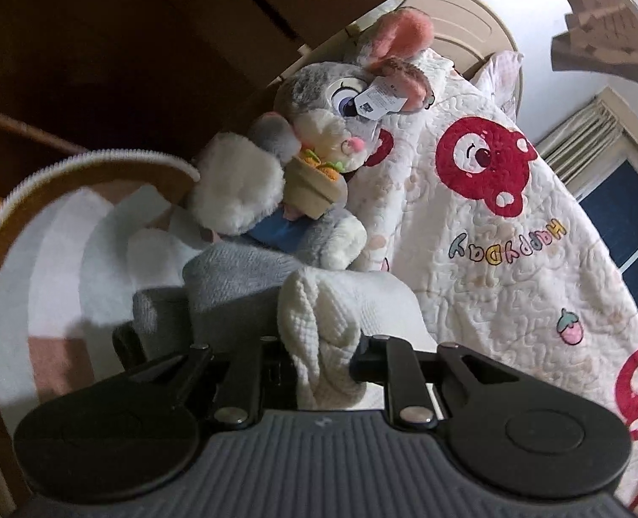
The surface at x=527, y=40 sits 110 centimetres from the camera.
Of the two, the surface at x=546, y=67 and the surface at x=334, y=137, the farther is the surface at x=546, y=67.
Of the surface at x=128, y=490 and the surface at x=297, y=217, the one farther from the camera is the surface at x=297, y=217.
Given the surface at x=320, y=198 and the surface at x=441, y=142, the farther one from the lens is the surface at x=441, y=142.
